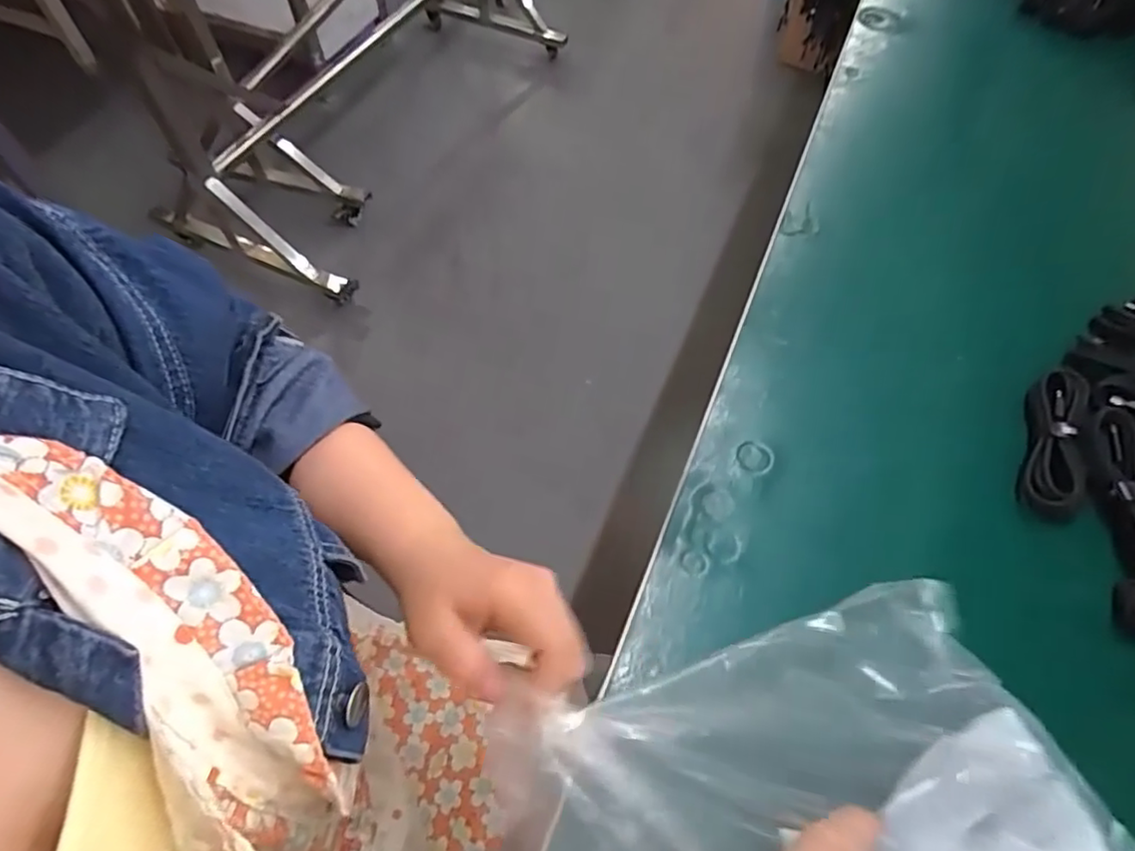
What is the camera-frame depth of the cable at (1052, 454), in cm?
42.8
